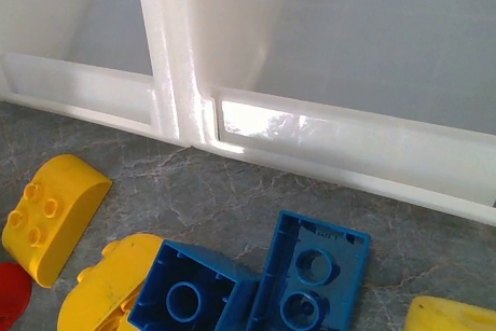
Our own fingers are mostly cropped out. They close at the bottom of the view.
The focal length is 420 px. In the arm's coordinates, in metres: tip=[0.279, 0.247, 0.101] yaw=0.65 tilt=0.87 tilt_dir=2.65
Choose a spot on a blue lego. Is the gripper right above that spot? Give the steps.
Blue lego: at (301, 313)
Where the gripper would land: (274, 309)
Error right in the image ≈ 0.008 m
Error up in the image ≈ -0.001 m
Image right, in the arm's axes = (cos(yaw), sin(yaw)) = (cos(0.65), sin(0.65)) = (0.796, 0.605)
Image up, in the arm's axes = (-sin(yaw), cos(yaw)) = (-0.605, 0.796)
Move = error right × image right + error up × image up = 0.008 × (0.796, 0.605) + (-0.001) × (-0.605, 0.796) = (0.007, 0.004) m
Target = tip + move = (0.279, 0.247) + (0.007, 0.004) = (0.286, 0.251) m
Distance to move = √(0.007² + 0.004²) = 0.008 m
Lined up (within 0.02 m)? 0.008 < 0.02, so yes
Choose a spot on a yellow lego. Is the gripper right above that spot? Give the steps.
Yellow lego: at (64, 195)
Where the gripper would land: (274, 309)
Error right in the image ≈ -0.100 m
Error up in the image ≈ 0.051 m
Image right, in the arm's axes = (cos(yaw), sin(yaw)) = (cos(0.65), sin(0.65)) = (0.796, 0.605)
Image up, in the arm's axes = (-sin(yaw), cos(yaw)) = (-0.605, 0.796)
Move = error right × image right + error up × image up = -0.100 × (0.796, 0.605) + 0.051 × (-0.605, 0.796) = (-0.110, -0.020) m
Target = tip + move = (0.279, 0.247) + (-0.110, -0.020) = (0.169, 0.227) m
Distance to move = √((-0.110)² + (-0.020)²) = 0.112 m
Lined up (within 0.02 m)? 0.112 ≥ 0.02, so no
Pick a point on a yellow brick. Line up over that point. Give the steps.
Yellow brick: at (95, 305)
Where the gripper would land: (274, 309)
Error right in the image ≈ -0.069 m
Error up in the image ≈ 0.001 m
Image right, in the arm's axes = (cos(yaw), sin(yaw)) = (cos(0.65), sin(0.65)) = (0.796, 0.605)
Image up, in the arm's axes = (-sin(yaw), cos(yaw)) = (-0.605, 0.796)
Move = error right × image right + error up × image up = -0.069 × (0.796, 0.605) + 0.001 × (-0.605, 0.796) = (-0.056, -0.041) m
Target = tip + move = (0.279, 0.247) + (-0.056, -0.041) = (0.223, 0.206) m
Distance to move = √((-0.056)² + (-0.041)²) = 0.069 m
Lined up before the move (within 0.02 m)? 0.069 ≥ 0.02, so no
